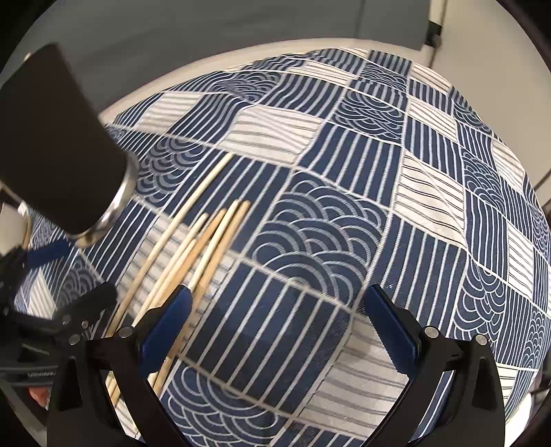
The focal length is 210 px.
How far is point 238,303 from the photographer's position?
117mm

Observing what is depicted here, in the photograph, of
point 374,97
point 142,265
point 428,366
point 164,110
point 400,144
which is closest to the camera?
point 428,366

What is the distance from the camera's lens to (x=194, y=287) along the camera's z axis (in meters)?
0.122

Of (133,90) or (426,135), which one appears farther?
(133,90)

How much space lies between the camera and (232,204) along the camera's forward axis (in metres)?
0.144

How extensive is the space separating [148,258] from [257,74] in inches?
10.10

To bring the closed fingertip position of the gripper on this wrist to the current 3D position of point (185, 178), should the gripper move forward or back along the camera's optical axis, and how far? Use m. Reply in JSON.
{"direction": "forward", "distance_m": 0.030}

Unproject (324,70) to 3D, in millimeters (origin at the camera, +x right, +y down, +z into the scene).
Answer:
(68, -216, 224)

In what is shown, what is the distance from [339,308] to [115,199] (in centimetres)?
19.6

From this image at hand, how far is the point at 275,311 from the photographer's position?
0.114 m

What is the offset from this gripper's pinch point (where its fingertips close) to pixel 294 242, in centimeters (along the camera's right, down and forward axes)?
(1.1, -2.8, 0.1)

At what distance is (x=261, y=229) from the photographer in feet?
0.445

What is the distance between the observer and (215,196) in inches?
5.87

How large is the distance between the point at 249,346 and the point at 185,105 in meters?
0.258

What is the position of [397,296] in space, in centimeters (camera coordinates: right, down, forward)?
(7.6, 4.2, 11.0)

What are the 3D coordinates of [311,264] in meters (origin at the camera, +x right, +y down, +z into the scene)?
(0.022, 0.022, 0.124)

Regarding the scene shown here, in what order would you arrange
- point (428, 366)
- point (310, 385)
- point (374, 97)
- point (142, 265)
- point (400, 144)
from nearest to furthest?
1. point (428, 366)
2. point (310, 385)
3. point (142, 265)
4. point (400, 144)
5. point (374, 97)

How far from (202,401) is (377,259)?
0.466ft

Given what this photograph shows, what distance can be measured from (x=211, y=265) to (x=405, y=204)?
14.3 cm

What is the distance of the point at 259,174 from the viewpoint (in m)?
0.155

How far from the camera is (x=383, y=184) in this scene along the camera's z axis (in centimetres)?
14.4

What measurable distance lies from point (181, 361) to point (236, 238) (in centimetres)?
8.9

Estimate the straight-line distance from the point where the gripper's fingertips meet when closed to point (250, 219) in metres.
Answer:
0.047

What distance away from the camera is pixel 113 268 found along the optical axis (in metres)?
0.130

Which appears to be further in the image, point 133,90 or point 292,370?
point 133,90

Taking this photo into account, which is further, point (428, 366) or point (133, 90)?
point (133, 90)

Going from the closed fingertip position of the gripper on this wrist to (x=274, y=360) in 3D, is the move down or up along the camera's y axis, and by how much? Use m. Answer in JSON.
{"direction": "down", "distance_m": 0.037}
